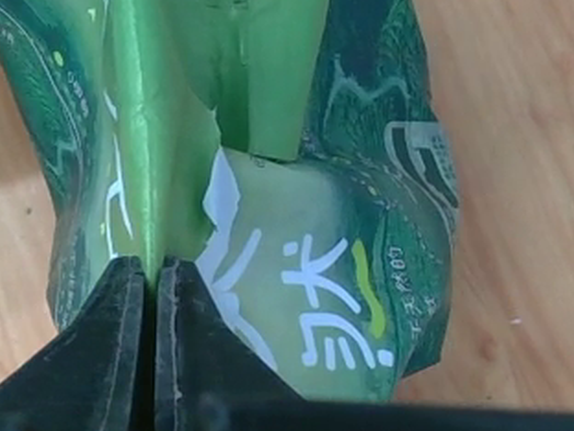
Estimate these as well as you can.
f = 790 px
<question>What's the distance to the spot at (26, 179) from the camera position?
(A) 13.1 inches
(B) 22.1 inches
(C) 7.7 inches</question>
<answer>(A)</answer>
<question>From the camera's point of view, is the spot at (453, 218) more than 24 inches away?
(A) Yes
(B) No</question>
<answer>(B)</answer>
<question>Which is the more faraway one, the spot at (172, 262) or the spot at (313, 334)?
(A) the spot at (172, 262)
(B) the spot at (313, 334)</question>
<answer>(B)</answer>
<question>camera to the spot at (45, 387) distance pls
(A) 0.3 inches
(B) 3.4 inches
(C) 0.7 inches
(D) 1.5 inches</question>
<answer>(B)</answer>
